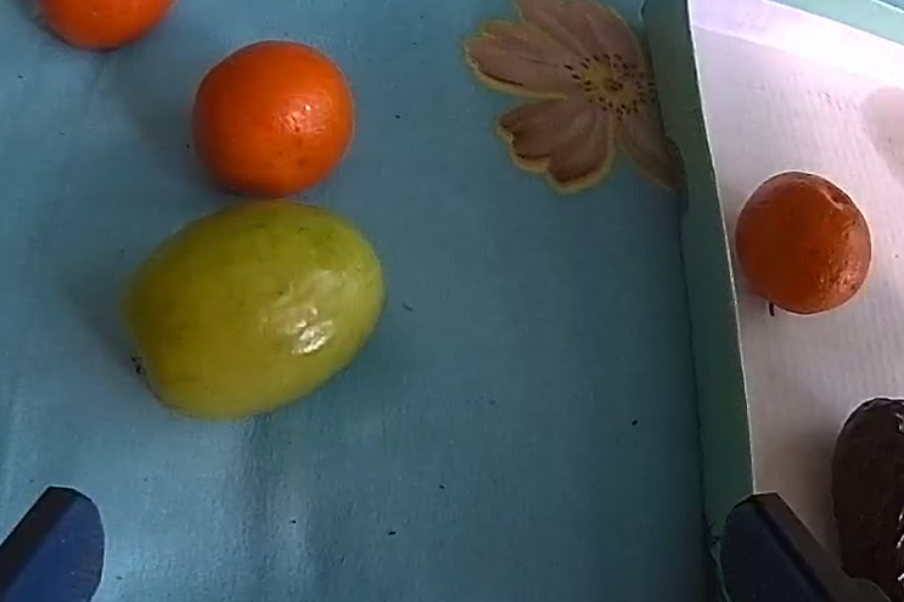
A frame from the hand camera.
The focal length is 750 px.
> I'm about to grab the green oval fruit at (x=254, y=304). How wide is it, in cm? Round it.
5 centimeters
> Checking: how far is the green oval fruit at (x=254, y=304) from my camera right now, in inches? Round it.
5 inches
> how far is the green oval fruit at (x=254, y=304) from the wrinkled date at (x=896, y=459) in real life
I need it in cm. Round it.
14 centimeters
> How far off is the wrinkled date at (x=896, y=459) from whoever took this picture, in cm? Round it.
13 centimeters
